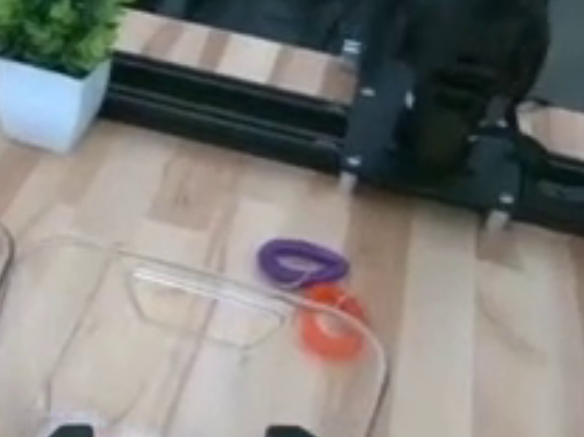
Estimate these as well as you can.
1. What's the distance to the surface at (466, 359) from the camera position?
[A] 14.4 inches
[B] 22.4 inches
[B] 22.4 inches
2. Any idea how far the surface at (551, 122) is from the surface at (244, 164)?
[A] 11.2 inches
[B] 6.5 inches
[A] 11.2 inches
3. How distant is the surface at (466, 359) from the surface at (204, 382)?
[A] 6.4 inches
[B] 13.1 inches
[A] 6.4 inches
